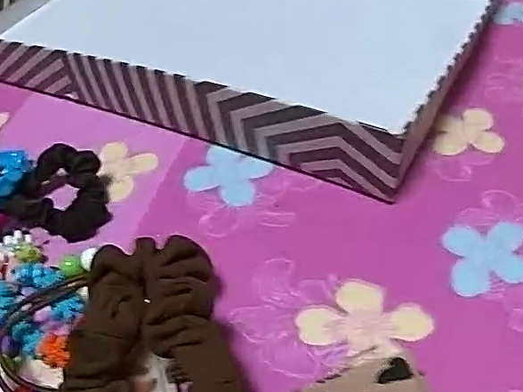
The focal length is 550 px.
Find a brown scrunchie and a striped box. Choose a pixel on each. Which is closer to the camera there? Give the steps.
Brown scrunchie: at (151, 300), depth ≈ 17.0 cm
Striped box: at (368, 160), depth ≈ 20.9 cm
Compare the depths: 17.0 < 20.9
Closer: brown scrunchie
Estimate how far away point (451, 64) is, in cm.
23.4
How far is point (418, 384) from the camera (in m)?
0.13
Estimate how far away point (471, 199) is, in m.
0.22
